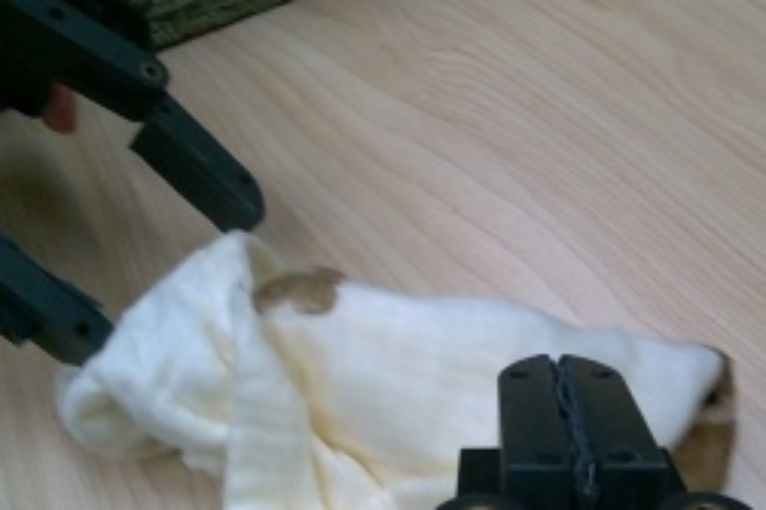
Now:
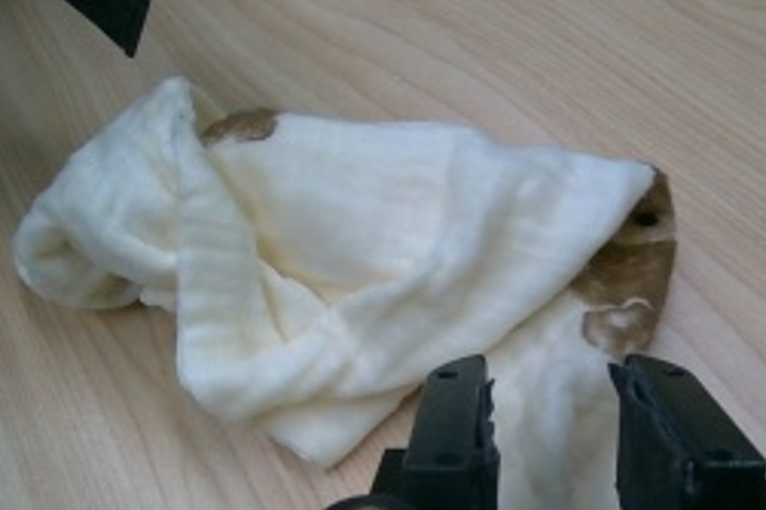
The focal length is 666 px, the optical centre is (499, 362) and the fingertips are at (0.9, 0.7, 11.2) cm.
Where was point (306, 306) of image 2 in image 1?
[357, 485]
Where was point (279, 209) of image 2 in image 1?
[335, 385]
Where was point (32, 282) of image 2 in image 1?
[73, 435]
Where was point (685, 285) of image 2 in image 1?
[745, 468]
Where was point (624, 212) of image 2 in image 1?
[691, 406]
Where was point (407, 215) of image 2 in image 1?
[468, 403]
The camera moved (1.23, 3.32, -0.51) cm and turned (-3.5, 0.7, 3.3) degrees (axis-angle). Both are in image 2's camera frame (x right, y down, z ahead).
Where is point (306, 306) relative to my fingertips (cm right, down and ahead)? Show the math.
Same point in image 1: (357, 485)
Lens distortion: small
With the camera's turn undone = (357, 485) rotated by (3.5, -0.7, -3.3) degrees = (356, 452)
Disparity in y = 452 - 306 = 146 px
Pixels from centre = 452 - 362 = 90 px
Depth = (focal length * move down - pixels from centre * move ahead) / disparity = (666 * 3.32 - 90 * (-0.51)) / 146 = (2211.12 - (-45.9)) / 146 = 2257.02 / 146 = 15.5 cm
Right of the camera = (x - centre x) * depth / focal length = (306 - 499) * 15.5 / 666 = -4.5 cm
Down from the camera = (y - centre y) * depth / focal length = (306 - 362) * 15.5 / 666 = -1.3 cm
Offset = (right, down, depth) - fingertips = (-4.5, -1.3, 15.5) - (0.9, 0.7, 11.2) = (-5.4, -2.0, 4.3) cm
Is that point where the fingertips would close? no
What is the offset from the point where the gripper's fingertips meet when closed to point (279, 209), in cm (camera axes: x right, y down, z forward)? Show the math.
Same point in image 1: (335, 385)
Lens distortion: small
With the camera's turn undone = (335, 385) rotated by (3.5, -0.7, -3.3) degrees = (327, 354)
Disparity in y = 354 - 209 = 145 px
Pixels from centre = 354 - 362 = -8 px
Depth = (focal length * move down - pixels from centre * move ahead) / disparity = (666 * 3.32 - (-8) * (-0.51)) / 145 = (2211.12 - 4.08) / 145 = 2207.04 / 145 = 15.2 cm
Right of the camera = (x - centre x) * depth / focal length = (279 - 499) * 15.2 / 666 = -5.0 cm
Down from the camera = (y - centre y) * depth / focal length = (209 - 362) * 15.2 / 666 = -3.5 cm
Offset = (right, down, depth) - fingertips = (-5.0, -3.5, 15.2) - (0.9, 0.7, 11.2) = (-5.9, -4.2, 4.0) cm
Is that point where the fingertips would close? no
